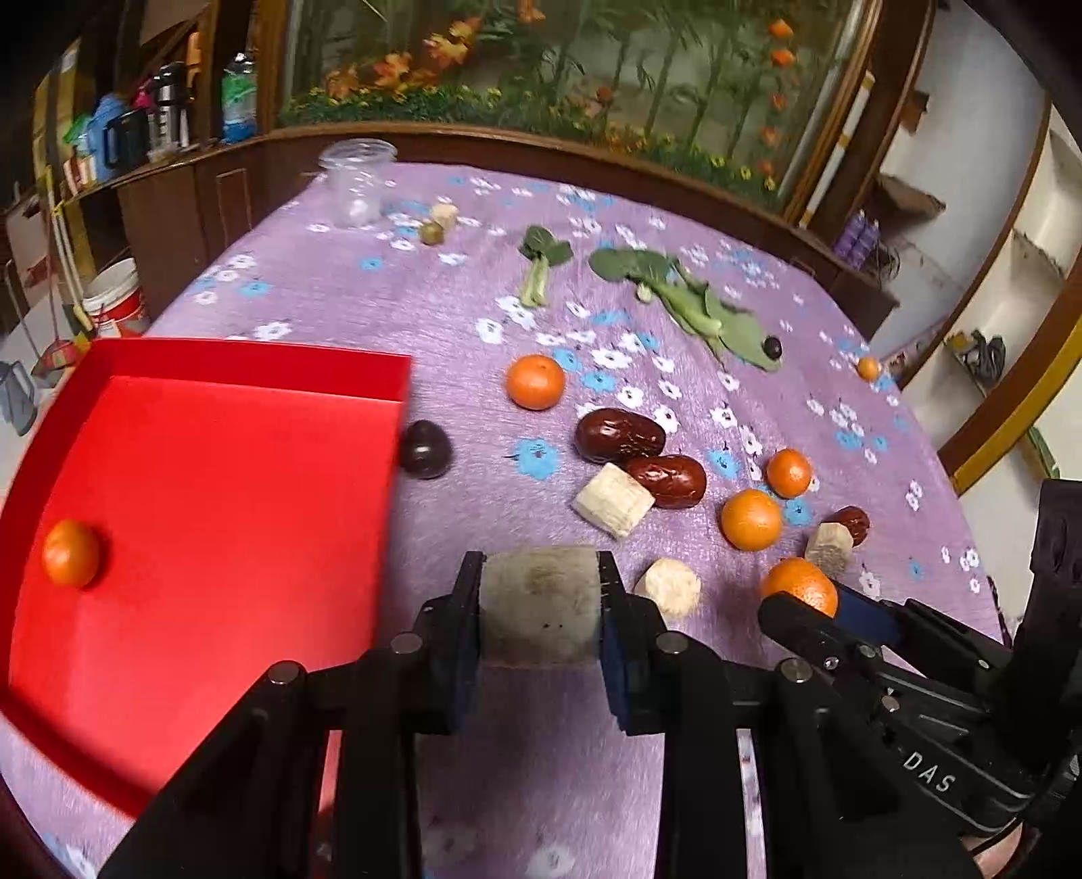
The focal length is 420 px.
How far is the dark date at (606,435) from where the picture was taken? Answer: 0.208 m
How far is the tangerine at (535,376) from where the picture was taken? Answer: 0.227 m
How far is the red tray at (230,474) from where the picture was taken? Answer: 0.164 m
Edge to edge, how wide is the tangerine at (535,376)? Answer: 0.033 m
